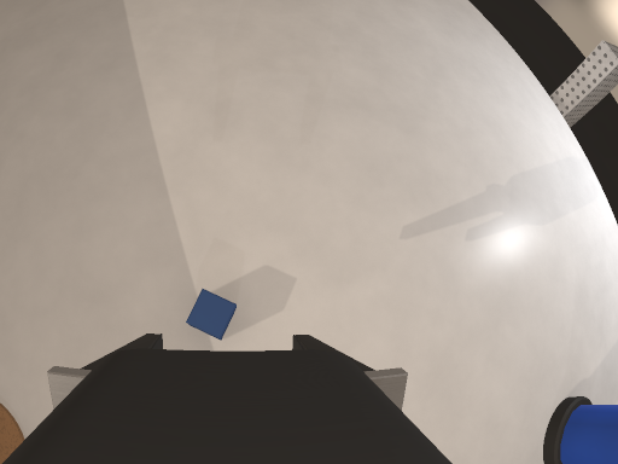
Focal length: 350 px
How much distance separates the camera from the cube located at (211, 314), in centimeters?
21.9 cm.
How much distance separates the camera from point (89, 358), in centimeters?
20.9 cm.
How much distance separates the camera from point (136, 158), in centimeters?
27.4 cm.
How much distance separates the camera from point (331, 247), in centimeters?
28.4 cm.
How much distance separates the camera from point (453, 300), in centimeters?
29.4 cm.
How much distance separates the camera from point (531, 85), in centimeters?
47.1 cm.
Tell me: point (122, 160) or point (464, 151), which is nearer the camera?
Point (122, 160).
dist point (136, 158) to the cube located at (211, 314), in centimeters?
15.9 cm.
